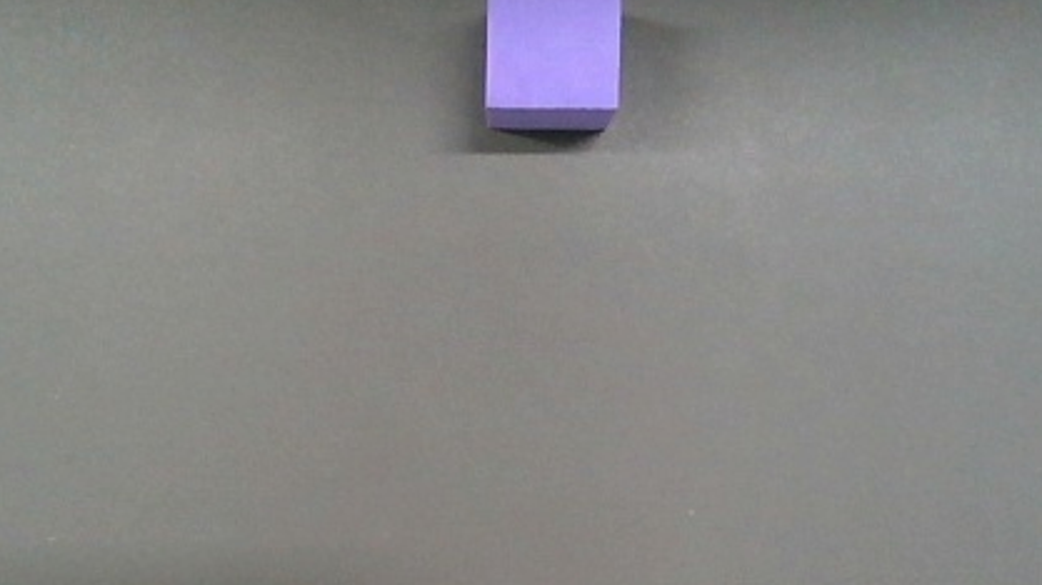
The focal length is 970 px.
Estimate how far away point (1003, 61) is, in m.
0.49
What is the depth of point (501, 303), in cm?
51.6
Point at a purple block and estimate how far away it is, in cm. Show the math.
Position in the image: (550, 21)
Endpoints: (488, 51), (618, 51)
Size in the image = 618 - 488 = 130 px
True size ≈ 5.9 cm
Depth = focal length * true size / size in the image = 970 * 5.9 / 130 = 44.0 cm
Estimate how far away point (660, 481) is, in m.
0.53
